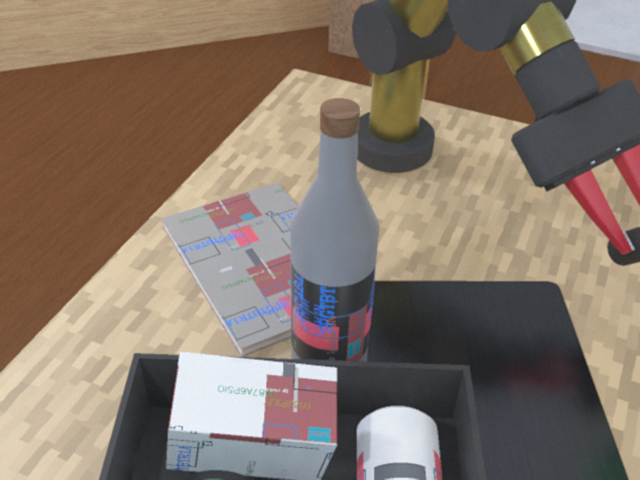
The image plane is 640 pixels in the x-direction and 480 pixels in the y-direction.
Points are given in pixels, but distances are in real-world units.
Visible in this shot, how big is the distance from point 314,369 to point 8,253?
181.0 cm

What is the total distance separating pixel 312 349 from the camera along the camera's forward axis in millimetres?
694

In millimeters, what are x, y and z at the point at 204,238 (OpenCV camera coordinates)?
(-136, -2, 883)

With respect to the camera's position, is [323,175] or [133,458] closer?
[323,175]

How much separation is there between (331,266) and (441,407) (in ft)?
0.62

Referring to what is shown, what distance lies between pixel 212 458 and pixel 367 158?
52.6 cm

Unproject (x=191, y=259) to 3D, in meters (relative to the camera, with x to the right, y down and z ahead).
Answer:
(-0.147, 0.022, 0.855)

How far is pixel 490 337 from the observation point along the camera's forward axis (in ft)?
2.60

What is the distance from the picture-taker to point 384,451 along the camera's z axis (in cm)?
60.7

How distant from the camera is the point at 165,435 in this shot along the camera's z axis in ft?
2.27

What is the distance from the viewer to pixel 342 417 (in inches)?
27.99

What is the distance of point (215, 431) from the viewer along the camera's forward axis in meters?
0.55

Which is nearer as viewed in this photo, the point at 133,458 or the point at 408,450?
the point at 408,450

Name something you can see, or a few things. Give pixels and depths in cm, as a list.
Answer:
- bottle (333, 248): 60.8 cm
- box (252, 417): 56.6 cm

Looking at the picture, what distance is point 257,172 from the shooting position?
39.59 inches

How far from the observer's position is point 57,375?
0.75 m

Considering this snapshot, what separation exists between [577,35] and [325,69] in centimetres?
106.6

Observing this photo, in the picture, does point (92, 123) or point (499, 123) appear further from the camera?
point (92, 123)
